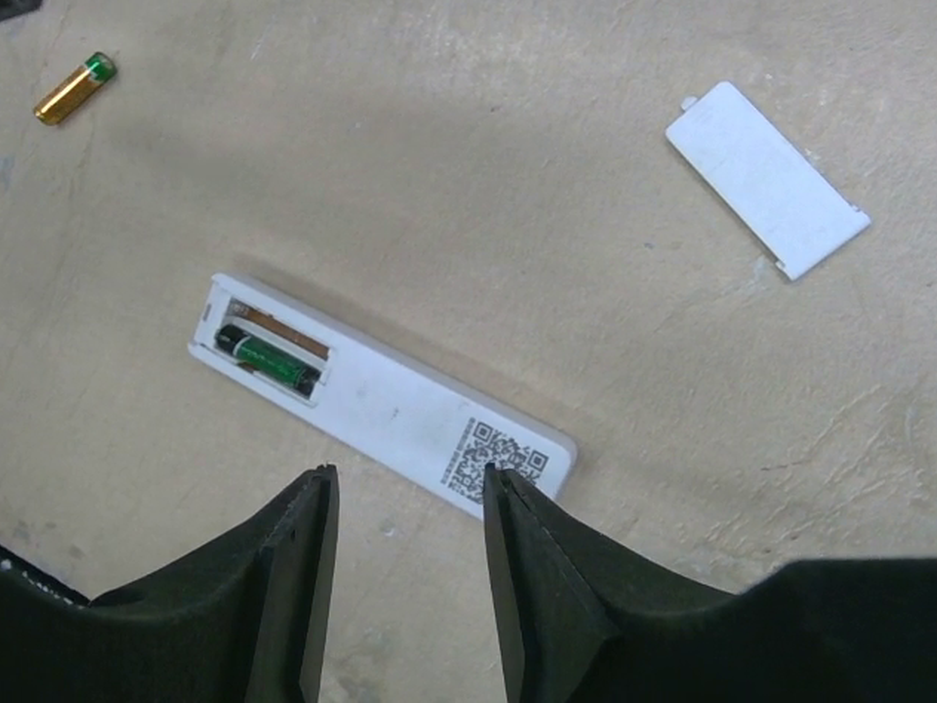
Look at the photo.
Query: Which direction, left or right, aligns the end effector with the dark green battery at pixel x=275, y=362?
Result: left
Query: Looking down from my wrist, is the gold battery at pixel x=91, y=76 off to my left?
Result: yes
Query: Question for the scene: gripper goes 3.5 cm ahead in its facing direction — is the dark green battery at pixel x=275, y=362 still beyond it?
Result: yes
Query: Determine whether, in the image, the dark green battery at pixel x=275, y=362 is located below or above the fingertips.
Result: above
